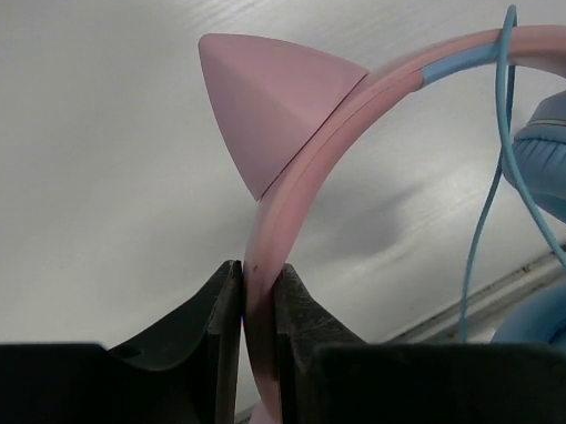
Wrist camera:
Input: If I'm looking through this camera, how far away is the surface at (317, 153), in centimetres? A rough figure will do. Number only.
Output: 12
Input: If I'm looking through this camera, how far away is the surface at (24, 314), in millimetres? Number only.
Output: 289
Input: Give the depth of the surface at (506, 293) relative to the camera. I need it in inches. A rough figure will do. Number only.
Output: 13
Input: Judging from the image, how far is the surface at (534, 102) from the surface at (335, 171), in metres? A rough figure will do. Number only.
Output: 0.15
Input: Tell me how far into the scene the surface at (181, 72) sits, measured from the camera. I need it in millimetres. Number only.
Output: 276
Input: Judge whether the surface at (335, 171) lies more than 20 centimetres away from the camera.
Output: Yep.
